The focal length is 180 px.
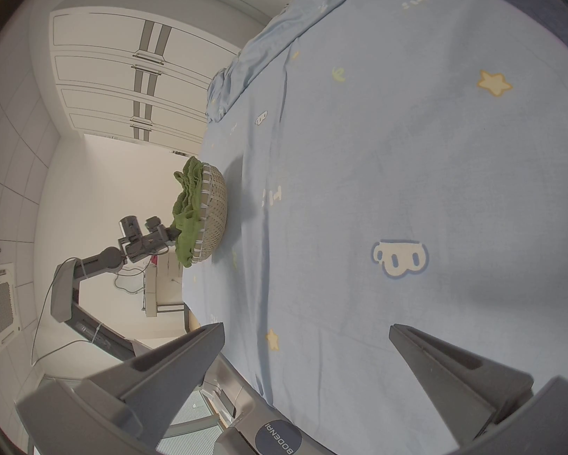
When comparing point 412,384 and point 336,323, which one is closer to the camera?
point 412,384

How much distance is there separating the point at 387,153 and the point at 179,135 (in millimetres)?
2202

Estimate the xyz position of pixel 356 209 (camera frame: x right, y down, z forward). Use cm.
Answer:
(7.8, -2.0, 18.7)

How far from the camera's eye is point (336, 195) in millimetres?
211

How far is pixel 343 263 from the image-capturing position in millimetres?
189

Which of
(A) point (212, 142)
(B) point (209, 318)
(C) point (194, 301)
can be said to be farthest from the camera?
(A) point (212, 142)

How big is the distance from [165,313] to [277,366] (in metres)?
3.287

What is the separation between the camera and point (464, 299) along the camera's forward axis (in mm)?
91

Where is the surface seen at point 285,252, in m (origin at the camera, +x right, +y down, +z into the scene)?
(0.002, 0.038, 0.271)

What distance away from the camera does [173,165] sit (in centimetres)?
257.1

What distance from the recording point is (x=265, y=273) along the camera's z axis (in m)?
0.301

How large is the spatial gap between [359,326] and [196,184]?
425mm

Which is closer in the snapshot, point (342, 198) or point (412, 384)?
point (412, 384)

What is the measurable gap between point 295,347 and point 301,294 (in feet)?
0.259

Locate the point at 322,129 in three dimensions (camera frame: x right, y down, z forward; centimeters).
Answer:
(5.4, -14.4, 24.6)

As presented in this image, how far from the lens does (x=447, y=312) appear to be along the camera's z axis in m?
0.099

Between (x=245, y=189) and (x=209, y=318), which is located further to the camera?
(x=209, y=318)

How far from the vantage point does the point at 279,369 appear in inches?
9.48

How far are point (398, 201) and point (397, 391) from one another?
185 mm

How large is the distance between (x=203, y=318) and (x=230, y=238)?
35.9 cm

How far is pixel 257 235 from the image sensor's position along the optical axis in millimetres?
338

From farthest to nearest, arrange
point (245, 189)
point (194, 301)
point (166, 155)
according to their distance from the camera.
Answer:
point (166, 155) → point (194, 301) → point (245, 189)

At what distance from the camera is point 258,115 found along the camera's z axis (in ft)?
1.429
